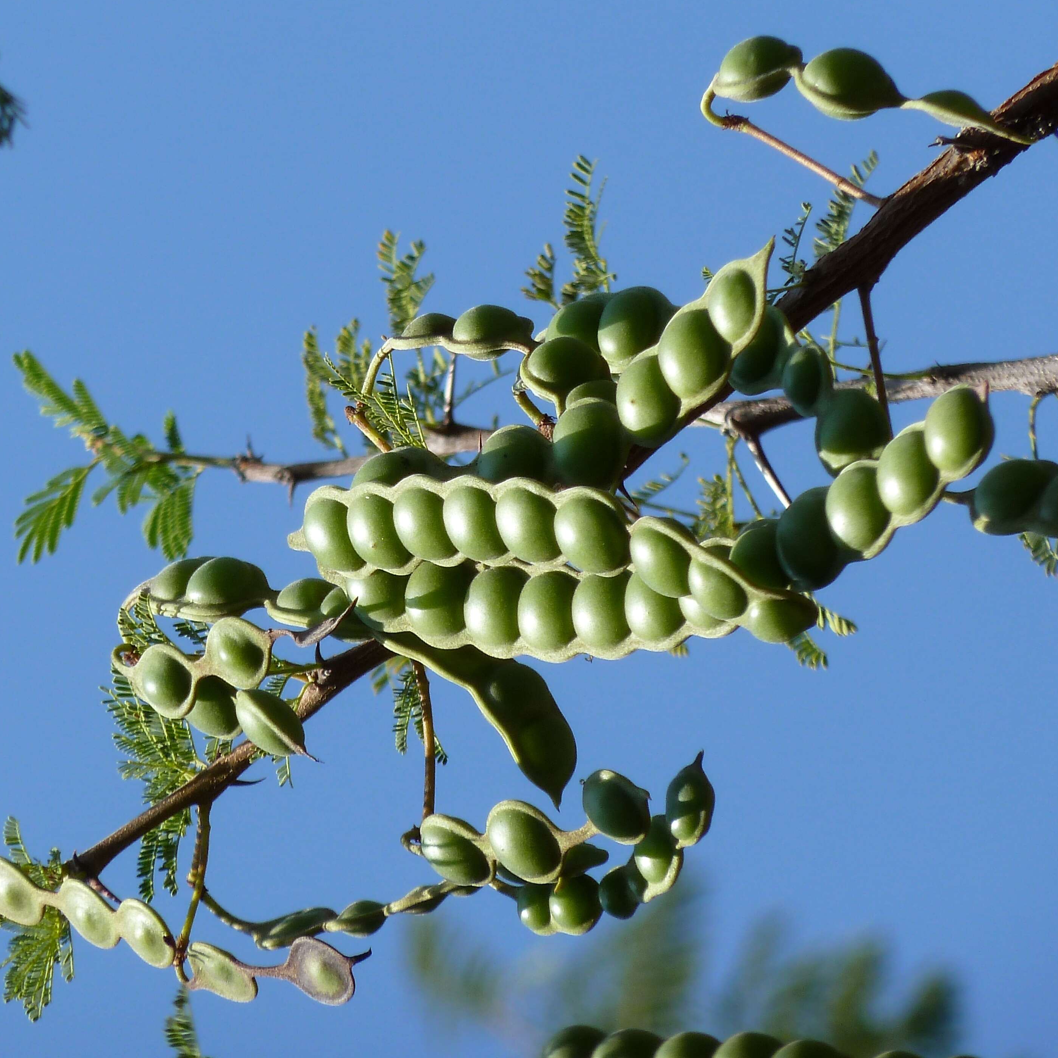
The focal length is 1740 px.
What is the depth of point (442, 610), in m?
0.31
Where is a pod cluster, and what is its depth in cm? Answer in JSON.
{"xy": [134, 930], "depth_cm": 32.5}
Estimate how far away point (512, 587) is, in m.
0.30
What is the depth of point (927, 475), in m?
0.26
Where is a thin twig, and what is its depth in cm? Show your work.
Pixel: (785, 150)
Endpoints: (699, 102), (880, 204)
Apparent size = √((880 − 699)² + (204 − 102)²) = 208 px
Real size ≈ 3.8 cm
Distance from the camera = focal length × real size / apparent size = 1740 × 3.8 / 208 = 31.8 cm
